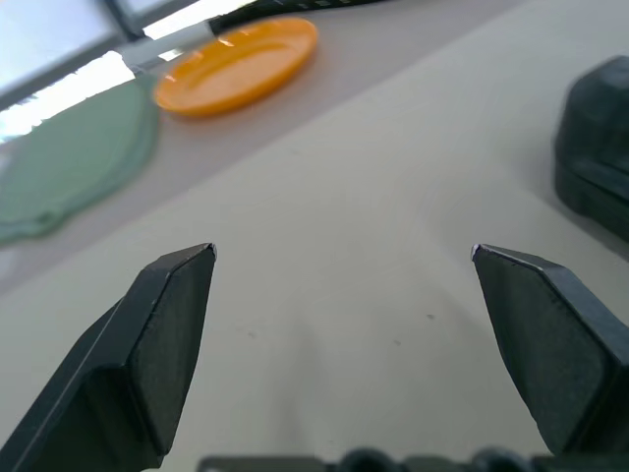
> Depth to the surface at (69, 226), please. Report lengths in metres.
0.371 metres
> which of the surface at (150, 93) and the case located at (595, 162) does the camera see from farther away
the surface at (150, 93)
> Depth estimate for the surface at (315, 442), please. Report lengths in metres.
0.153 metres
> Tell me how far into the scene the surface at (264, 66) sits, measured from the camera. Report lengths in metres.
0.462 metres
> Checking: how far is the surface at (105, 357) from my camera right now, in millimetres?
58 millimetres
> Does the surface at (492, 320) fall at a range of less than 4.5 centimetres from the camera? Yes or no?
no
